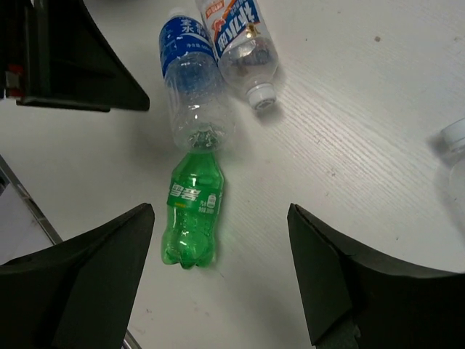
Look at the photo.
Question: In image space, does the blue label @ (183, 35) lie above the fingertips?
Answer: Yes.

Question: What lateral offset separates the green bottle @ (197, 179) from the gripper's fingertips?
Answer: 0.032 m left.

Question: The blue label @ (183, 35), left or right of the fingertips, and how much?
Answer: 0.051 m left.

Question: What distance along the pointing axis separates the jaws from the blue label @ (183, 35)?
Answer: Around 0.244 m.

